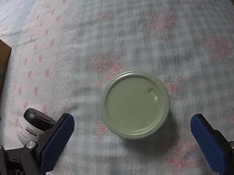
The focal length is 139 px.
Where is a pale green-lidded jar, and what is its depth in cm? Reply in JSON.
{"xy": [134, 105], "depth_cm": 13.1}
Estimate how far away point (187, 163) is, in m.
0.130
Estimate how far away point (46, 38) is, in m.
0.232
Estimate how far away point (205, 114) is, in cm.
15.0
